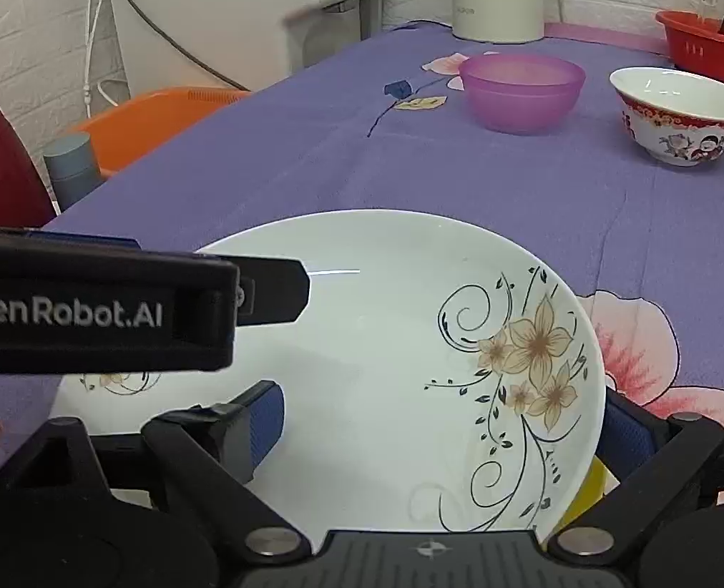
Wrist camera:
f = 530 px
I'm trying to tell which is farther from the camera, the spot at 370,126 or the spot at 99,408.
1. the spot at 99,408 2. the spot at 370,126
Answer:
2
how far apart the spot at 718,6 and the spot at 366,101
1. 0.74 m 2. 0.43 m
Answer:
2
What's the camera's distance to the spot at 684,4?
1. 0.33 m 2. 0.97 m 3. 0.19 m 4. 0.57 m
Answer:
4
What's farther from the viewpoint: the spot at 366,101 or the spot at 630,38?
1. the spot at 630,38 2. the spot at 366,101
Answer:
1
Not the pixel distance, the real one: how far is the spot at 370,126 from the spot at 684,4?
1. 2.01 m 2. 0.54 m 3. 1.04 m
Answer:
2
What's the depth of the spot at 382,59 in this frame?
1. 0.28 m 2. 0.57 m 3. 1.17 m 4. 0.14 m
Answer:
2
